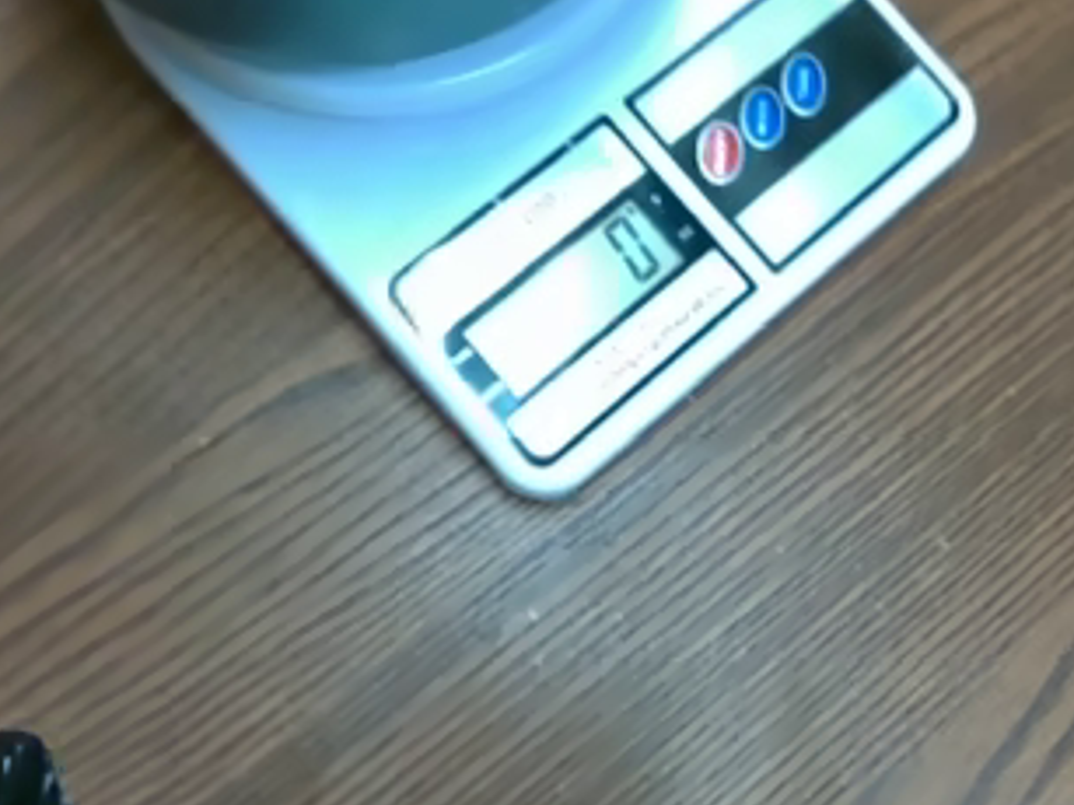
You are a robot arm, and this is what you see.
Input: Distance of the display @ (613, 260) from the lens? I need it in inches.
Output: I'd estimate 10 in.
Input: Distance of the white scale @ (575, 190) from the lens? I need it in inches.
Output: I'd estimate 10 in.
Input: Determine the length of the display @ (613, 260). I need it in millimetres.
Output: It comes to about 50 mm.
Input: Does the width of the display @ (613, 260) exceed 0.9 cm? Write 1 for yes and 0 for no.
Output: 1
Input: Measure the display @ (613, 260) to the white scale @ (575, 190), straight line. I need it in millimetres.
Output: Close to 19 mm.
